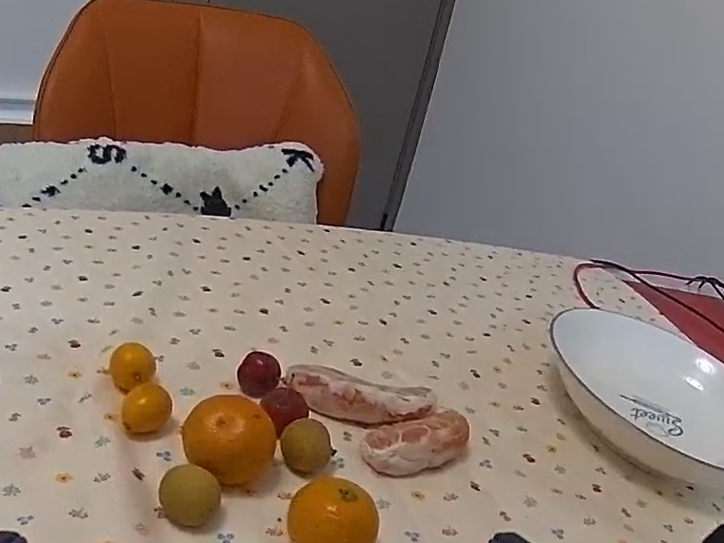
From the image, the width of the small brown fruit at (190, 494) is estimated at 2.7 centimetres.
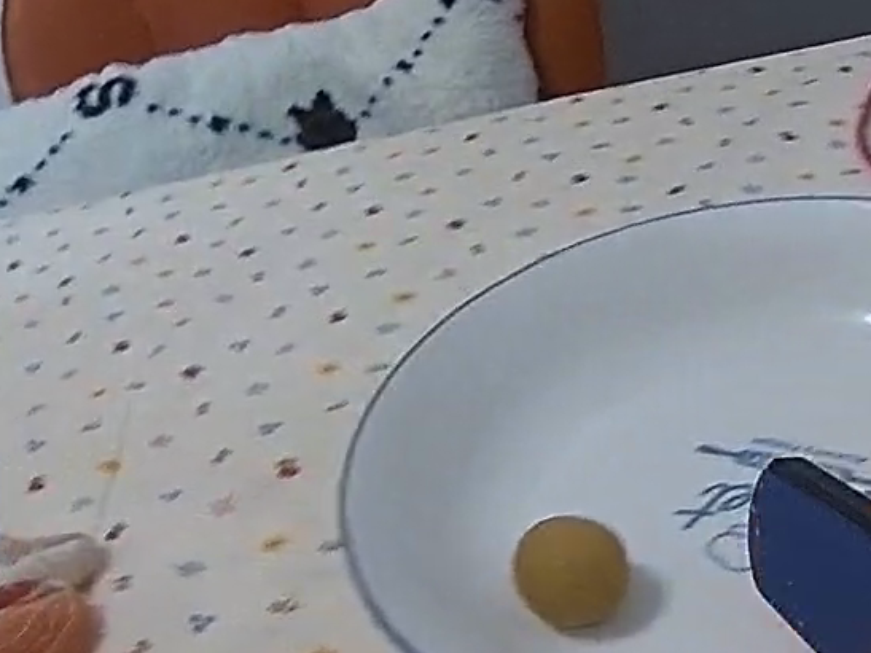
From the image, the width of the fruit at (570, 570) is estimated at 2.7 centimetres.
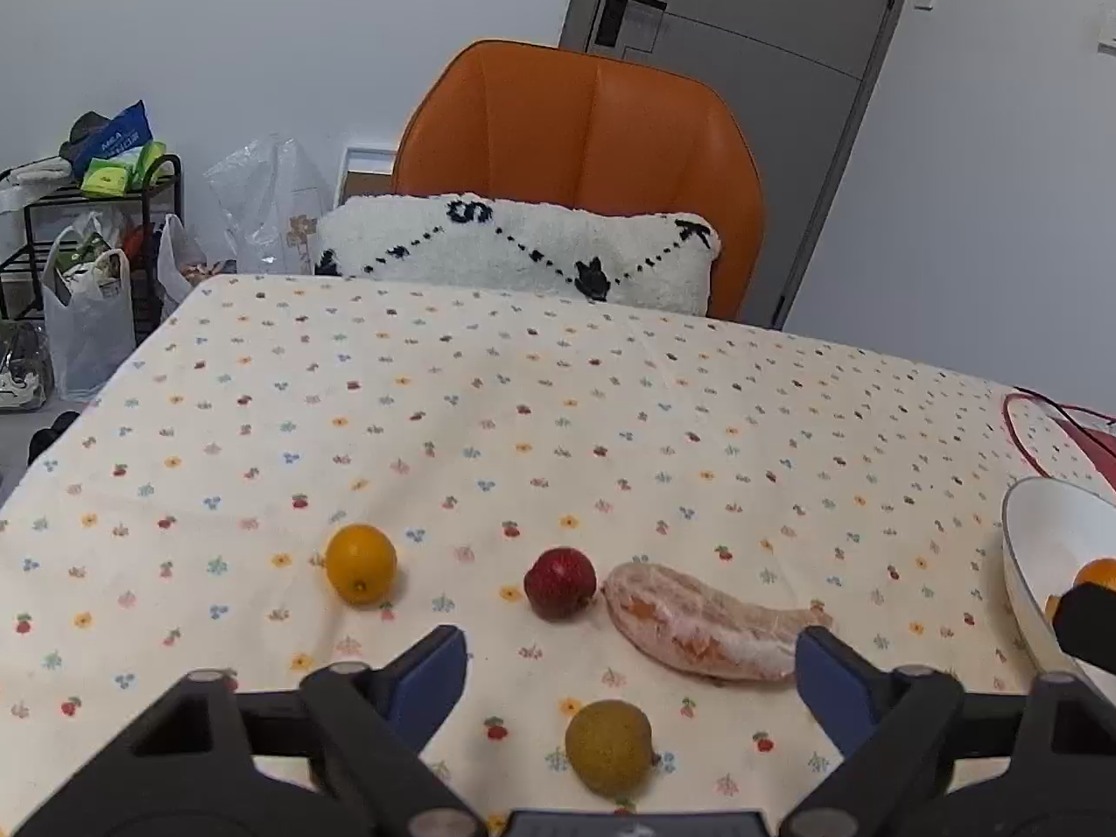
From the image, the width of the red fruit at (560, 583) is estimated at 2.6 centimetres.
